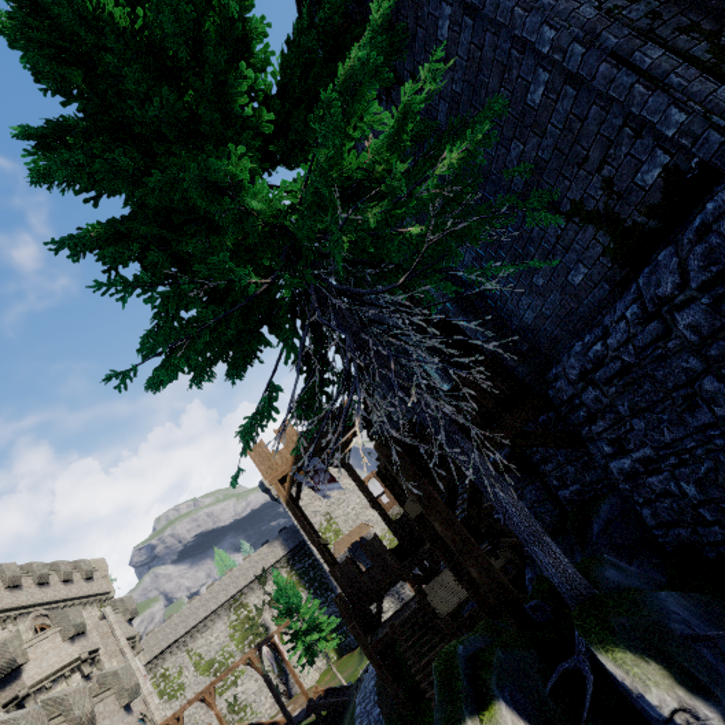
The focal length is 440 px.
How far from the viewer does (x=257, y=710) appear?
50243 millimetres

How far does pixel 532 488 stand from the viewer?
10581 mm

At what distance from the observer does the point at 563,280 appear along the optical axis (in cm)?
636

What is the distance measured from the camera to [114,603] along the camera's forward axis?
116 feet

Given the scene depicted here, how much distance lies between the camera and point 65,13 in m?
4.03

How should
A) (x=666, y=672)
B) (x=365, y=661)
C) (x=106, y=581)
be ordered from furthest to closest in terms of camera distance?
(x=106, y=581), (x=365, y=661), (x=666, y=672)

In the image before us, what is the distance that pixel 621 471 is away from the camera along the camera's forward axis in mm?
6724

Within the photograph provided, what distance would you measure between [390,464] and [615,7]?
6344 mm

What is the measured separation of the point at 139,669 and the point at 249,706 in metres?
25.3

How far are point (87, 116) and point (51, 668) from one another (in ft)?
118

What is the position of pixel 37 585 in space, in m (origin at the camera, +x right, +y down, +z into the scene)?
(-25.98, 17.86, 33.90)

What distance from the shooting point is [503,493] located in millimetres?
4951

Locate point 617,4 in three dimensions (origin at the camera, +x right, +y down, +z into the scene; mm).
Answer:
(2435, -3422, 4384)

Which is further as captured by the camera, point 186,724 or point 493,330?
point 186,724

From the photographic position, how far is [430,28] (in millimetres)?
5671

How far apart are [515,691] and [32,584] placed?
42.5m

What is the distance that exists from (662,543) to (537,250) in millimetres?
4960

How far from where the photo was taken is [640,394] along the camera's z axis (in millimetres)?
5695

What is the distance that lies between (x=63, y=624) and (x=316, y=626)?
18.8m

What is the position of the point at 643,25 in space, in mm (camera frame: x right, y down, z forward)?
(2605, -3129, 4255)

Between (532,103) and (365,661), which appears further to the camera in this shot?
(365,661)

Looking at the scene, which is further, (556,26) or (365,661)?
(365,661)

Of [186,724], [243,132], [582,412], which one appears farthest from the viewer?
[186,724]
